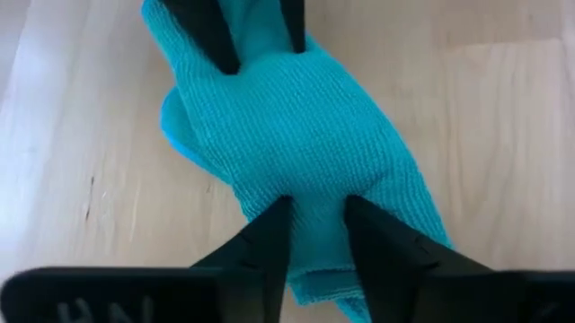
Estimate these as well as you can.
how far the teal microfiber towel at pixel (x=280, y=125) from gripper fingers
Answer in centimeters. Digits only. 3.6
